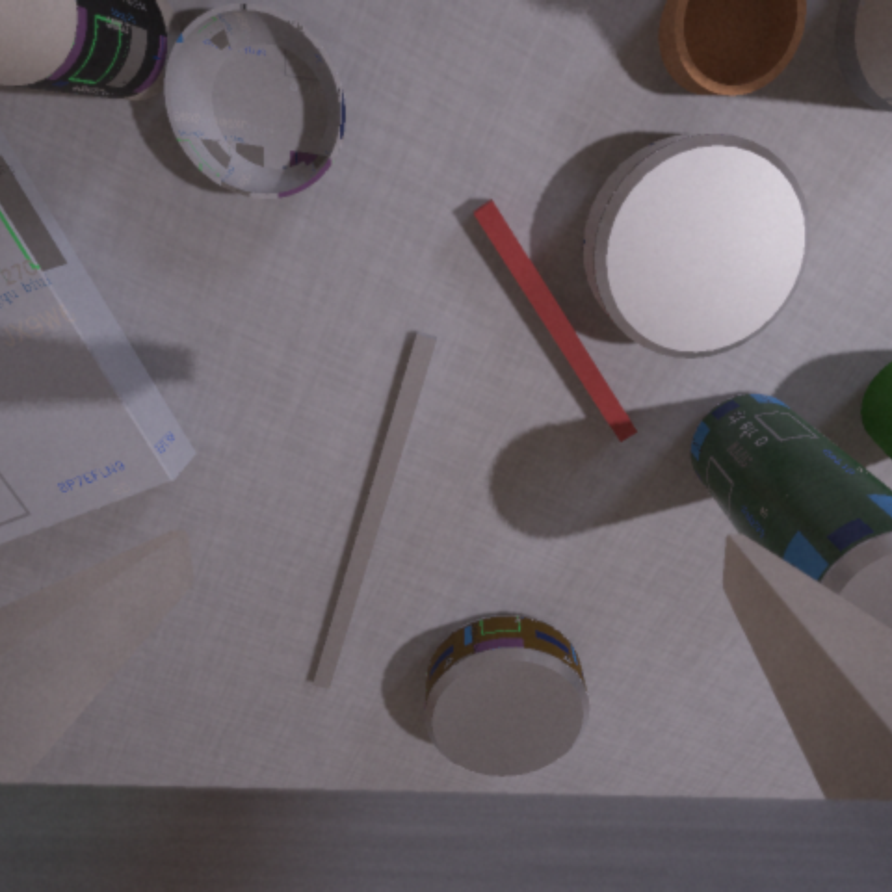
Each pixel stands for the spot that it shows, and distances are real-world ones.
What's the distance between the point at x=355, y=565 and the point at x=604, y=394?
14.8cm.

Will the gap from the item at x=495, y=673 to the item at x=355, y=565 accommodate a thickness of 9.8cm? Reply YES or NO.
NO.

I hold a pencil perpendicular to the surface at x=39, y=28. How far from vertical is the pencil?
74°.

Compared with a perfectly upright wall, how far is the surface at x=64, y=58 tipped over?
1°.

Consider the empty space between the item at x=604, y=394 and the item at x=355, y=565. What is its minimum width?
4.3cm.

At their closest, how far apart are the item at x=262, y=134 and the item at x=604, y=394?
5.6cm.

